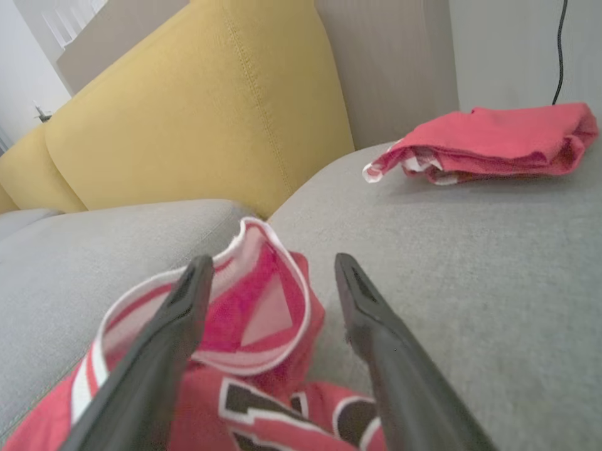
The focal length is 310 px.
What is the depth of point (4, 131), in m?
2.274
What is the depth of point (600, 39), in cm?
58.2
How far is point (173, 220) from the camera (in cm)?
55.1
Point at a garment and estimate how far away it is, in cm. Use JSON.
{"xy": [487, 143], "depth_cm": 23.2}
